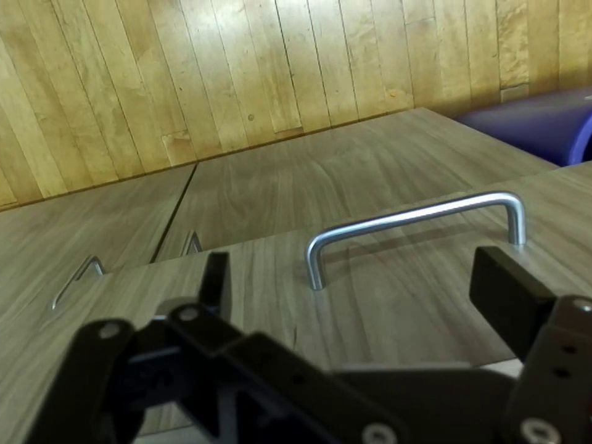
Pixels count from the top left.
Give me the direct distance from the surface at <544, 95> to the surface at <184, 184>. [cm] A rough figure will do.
65 cm
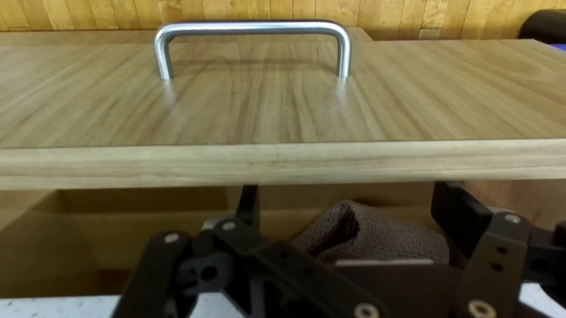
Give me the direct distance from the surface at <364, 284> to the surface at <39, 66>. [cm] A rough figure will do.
22 cm
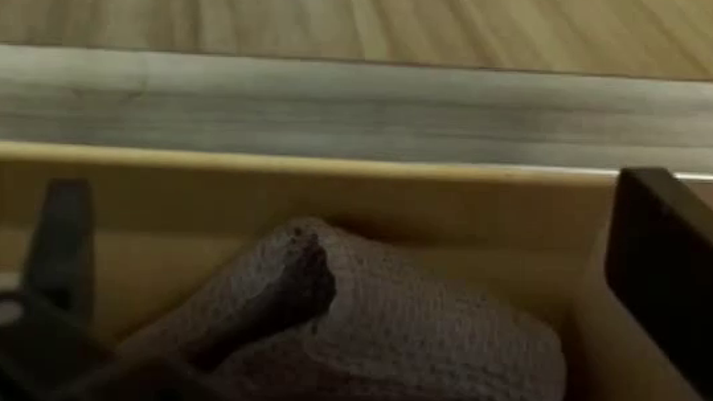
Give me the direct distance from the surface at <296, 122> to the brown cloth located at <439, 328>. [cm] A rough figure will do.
17 cm
